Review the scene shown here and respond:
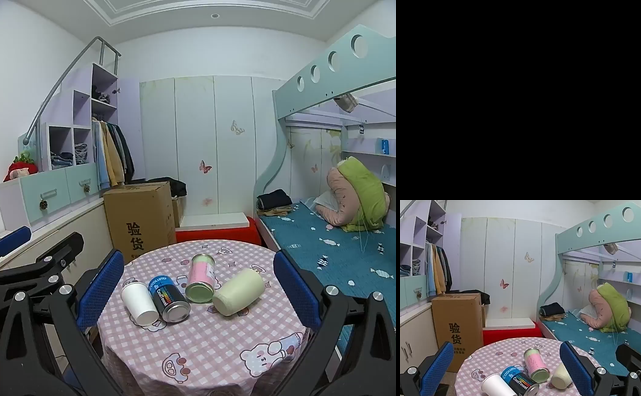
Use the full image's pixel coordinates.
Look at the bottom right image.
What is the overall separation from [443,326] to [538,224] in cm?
181.2

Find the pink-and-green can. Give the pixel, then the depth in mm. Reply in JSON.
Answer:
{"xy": [536, 364], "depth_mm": 393}

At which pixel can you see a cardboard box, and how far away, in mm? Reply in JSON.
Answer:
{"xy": [457, 327], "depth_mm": 1107}

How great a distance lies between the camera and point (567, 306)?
207.9cm

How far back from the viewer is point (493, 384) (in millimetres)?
300

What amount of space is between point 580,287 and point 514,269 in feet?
3.65

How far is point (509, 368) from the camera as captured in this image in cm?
37.1

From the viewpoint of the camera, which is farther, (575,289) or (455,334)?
(575,289)

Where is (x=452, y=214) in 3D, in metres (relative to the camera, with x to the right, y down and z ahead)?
(-0.900, -1.184, 1.433)

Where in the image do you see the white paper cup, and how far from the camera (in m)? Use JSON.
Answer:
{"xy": [498, 390], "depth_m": 0.287}

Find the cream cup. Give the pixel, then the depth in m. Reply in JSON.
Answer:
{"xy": [560, 376], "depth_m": 0.338}

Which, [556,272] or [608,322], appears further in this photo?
[556,272]

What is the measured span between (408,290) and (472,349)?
810 millimetres

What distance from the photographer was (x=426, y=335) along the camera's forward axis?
0.92 metres

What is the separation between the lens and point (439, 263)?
1.23 metres

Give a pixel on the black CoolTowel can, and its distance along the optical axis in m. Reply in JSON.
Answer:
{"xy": [520, 383], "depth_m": 0.310}

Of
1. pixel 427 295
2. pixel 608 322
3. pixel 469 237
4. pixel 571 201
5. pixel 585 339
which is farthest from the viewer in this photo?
pixel 571 201

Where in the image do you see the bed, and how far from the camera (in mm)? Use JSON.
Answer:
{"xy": [594, 336], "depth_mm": 1286}

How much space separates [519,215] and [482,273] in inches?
40.08

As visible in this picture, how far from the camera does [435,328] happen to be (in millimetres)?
1075

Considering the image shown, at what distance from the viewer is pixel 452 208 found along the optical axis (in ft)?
4.85

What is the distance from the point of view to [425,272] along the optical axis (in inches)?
42.82

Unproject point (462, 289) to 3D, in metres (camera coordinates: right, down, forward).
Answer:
(-0.790, -0.128, 1.728)
